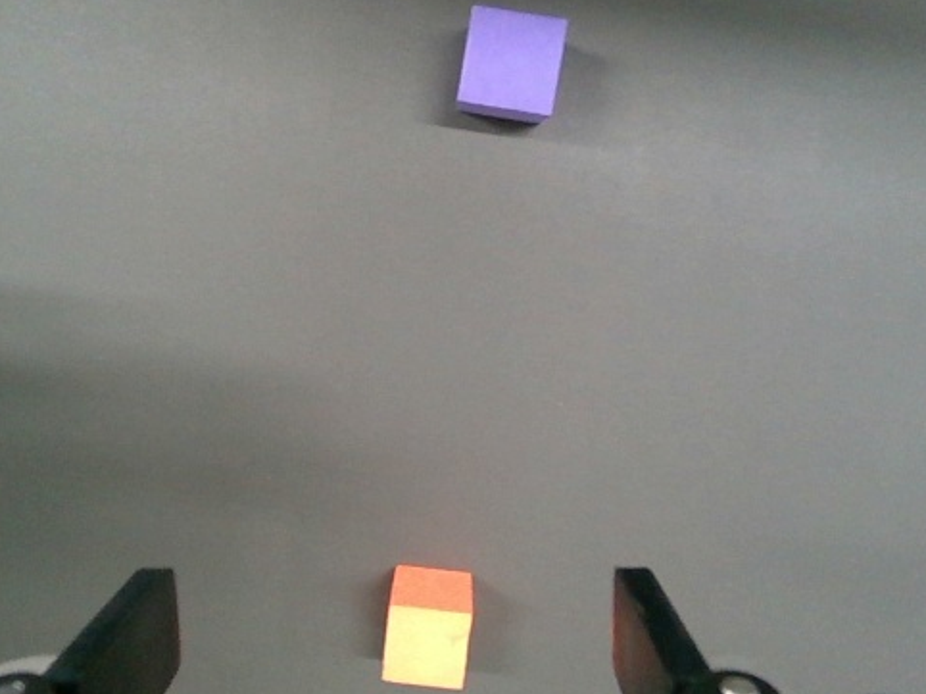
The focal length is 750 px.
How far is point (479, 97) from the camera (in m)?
0.475
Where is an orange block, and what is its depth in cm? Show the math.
Position in the image: (431, 598)
Opposite edges: (422, 684), (436, 569)
Apparent size = sqrt((436 - 422)**2 + (684 - 569)**2) = 116 px
Real size ~ 8.3 cm
Distance from the camera = focal length * real size / apparent size = 750 * 8.3 / 116 = 53.7 cm
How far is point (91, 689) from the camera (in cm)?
11.6
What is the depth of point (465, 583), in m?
0.579
